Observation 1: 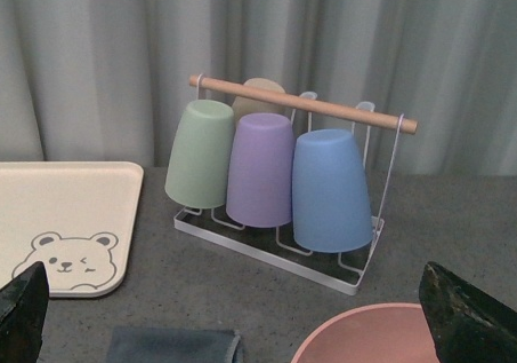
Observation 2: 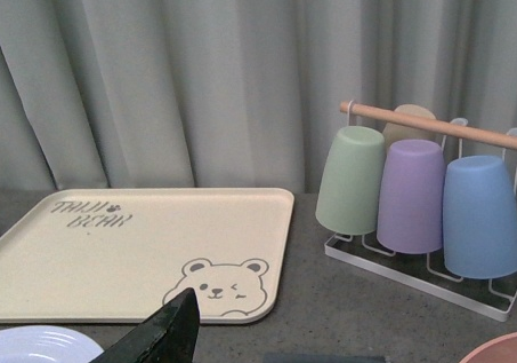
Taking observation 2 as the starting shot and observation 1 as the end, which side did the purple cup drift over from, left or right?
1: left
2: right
2: right
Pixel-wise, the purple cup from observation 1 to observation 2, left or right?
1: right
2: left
1: right
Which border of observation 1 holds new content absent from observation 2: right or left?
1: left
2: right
2: right
